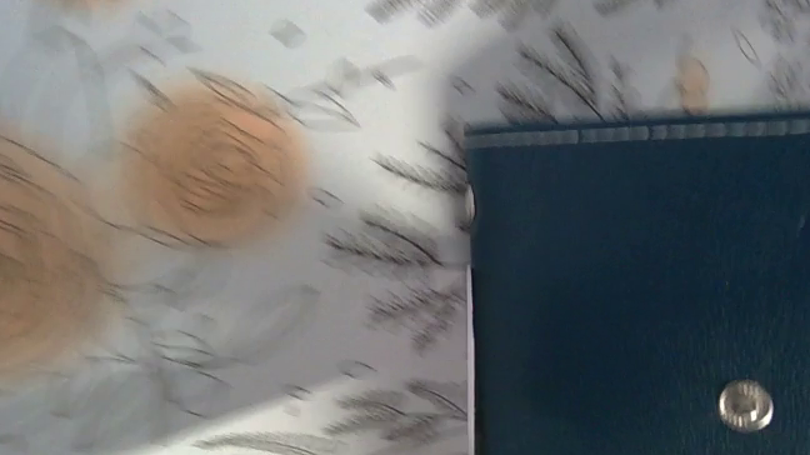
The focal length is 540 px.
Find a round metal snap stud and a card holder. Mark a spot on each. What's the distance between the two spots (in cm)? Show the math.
Round metal snap stud: at (745, 403), depth ≈ 11.4 cm
Card holder: at (708, 249), depth ≈ 10.6 cm
Gap across the image ≈ 3.4 cm
Depth gap = 11.4 − 10.6 = 0.8 cm
Straight-line distance = √(gap across the image² + depth gap²) = √(3.4² + 0.8²) = 3.5 cm
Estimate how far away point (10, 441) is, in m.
0.092
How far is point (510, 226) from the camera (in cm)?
11.2
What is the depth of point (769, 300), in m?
0.107
